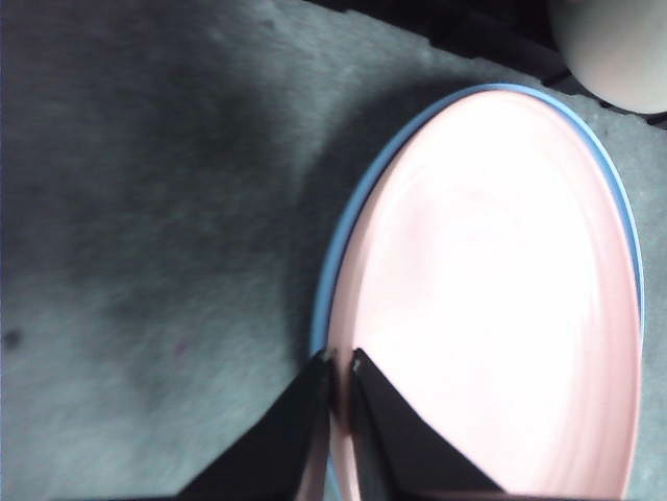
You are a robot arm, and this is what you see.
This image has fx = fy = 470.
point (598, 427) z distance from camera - 23.5 centimetres
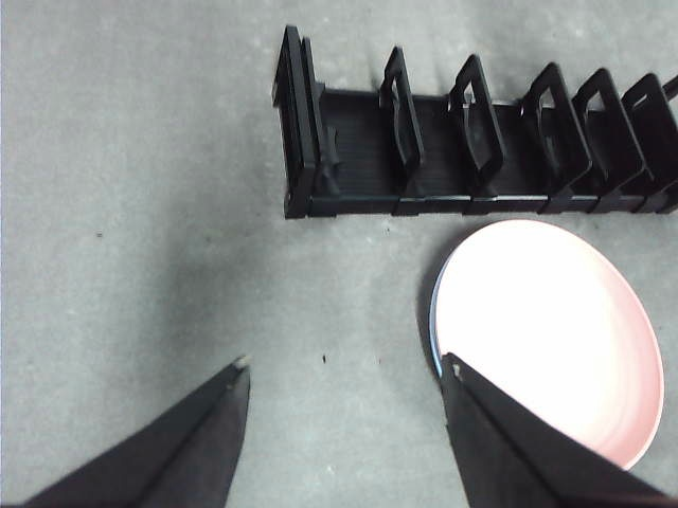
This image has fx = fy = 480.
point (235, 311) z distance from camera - 34.5 centimetres
